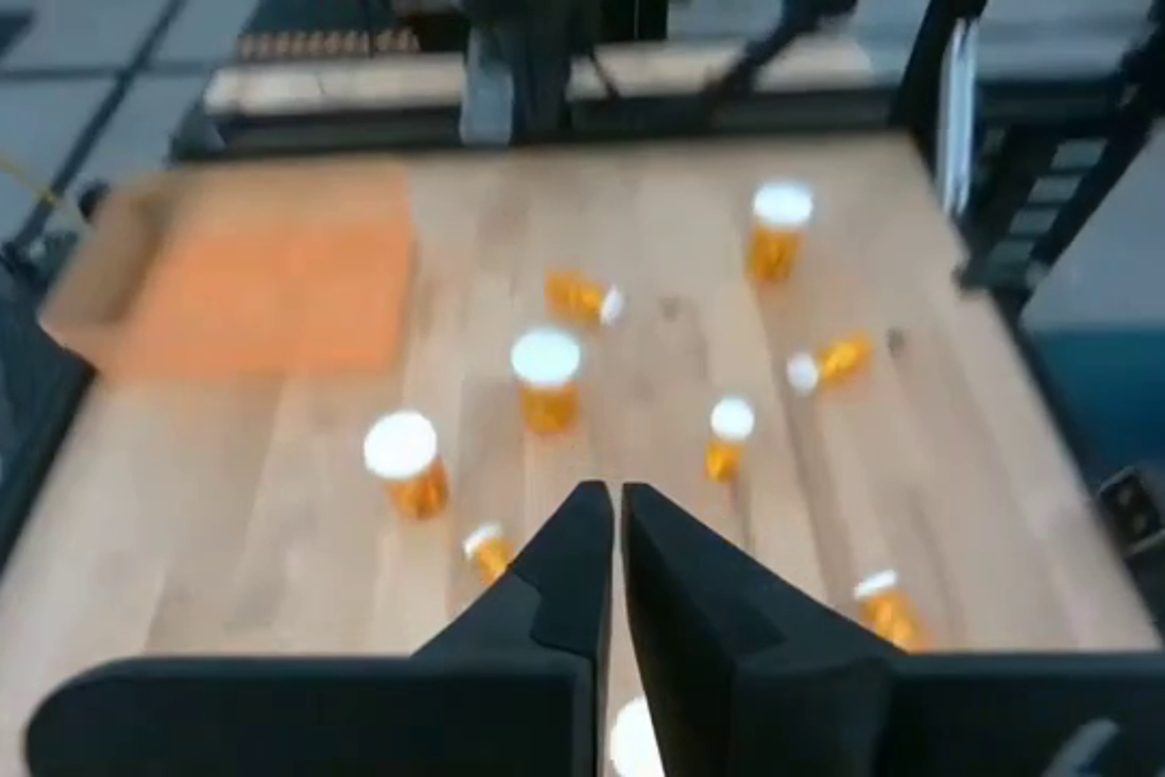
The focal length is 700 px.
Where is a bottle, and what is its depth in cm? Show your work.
Location: (587, 303)
Edge pixels: (543, 286), (621, 312)
Size in pixels = √((621 − 543)² + (312 − 286)²) = 82 px
Real size ≈ 6.9 cm
Depth = focal length × real size / size in pixels = 700 × 6.9 / 82 = 58.9 cm
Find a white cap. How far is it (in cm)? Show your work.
Location: (402, 439)
Edge pixels: (365, 445), (436, 445)
Size in pixels = 436 − 365 = 71 px
Real size ≈ 4.4 cm
Depth = focal length × real size / size in pixels = 700 × 4.4 / 71 = 43.4 cm
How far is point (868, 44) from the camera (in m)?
0.772
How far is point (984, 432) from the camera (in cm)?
48.5
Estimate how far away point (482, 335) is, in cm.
56.0
